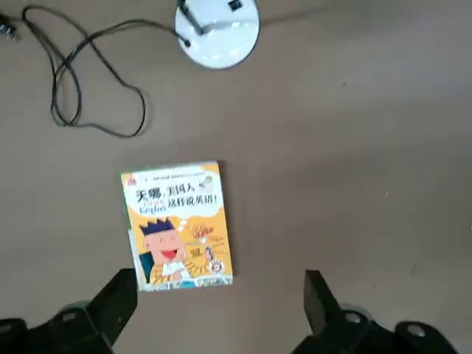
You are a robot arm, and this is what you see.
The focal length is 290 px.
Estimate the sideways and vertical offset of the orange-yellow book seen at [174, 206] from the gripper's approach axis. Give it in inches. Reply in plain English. The alignment correction needed for the orange-yellow book seen at [174, 206] in the gripper frame is 4.4 inches left and 1.6 inches down.
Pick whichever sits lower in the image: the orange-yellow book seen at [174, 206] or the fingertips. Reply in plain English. In the image, the fingertips appear lower than the orange-yellow book seen at [174, 206].
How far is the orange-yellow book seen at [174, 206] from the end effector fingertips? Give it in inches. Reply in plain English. Distance from the claw tips to the orange-yellow book seen at [174, 206] is estimated at 15.0 inches.
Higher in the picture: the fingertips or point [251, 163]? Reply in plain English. Point [251, 163] is higher in the picture.
